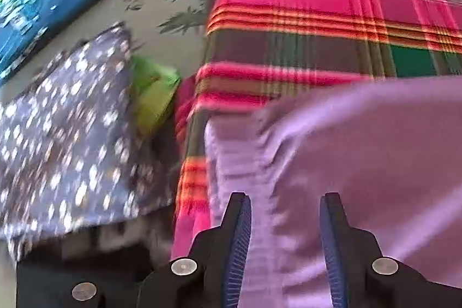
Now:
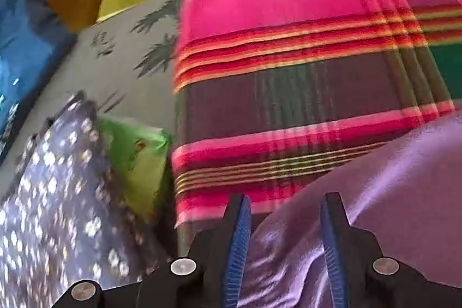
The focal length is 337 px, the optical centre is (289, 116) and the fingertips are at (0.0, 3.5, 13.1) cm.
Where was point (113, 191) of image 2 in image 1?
[131, 99]
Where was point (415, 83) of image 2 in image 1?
[374, 62]
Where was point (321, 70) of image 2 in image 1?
[312, 40]
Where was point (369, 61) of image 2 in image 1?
[345, 43]
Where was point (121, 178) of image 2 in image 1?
[135, 96]
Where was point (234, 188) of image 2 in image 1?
[239, 96]
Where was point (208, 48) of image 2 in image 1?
[239, 10]
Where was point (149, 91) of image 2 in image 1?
[167, 46]
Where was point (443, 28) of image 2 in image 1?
[403, 36]
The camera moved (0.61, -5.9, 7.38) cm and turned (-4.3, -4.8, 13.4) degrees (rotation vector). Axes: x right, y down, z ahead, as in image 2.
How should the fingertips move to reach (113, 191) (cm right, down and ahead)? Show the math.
Match in image 1: (131, 99)
Lens distortion: too large to triangulate
Depth ≈ 21.1 cm
Right of the camera ≈ -12.4 cm
Down from the camera ≈ 5.3 cm
Offset = (right, down, depth) - fingertips = (-12.4, 5.3, 21.1) - (0.0, 3.5, 13.1) = (-12.4, 1.8, 8.0) cm
If I closed now, would that point be between the fingertips? no
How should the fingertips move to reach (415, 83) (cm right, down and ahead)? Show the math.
Match in image 1: (374, 62)
Lens distortion: small
Without the rotation = (374, 62) rotated by (4.3, 4.8, -13.4) degrees = (388, 12)
Disparity in y = 12 - 83 = -71 px
Pixels from centre = 12 - 116 = -104 px
Depth = (focal length × move down - pixels from centre × move ahead) / disparity = (337 × (-5.9) - (-104) × 7.38) / (-71) = (-1988.3 - (-767.52)) / (-71) = -1220.78 / (-71) = 17.2 cm
Right of the camera ≈ 6.8 cm
Down from the camera ≈ -1.7 cm
Offset = (right, down, depth) - fingertips = (6.8, -1.7, 17.2) - (0.0, 3.5, 13.1) = (6.8, -5.2, 4.1) cm
If I closed now, would that point be between the fingertips? no
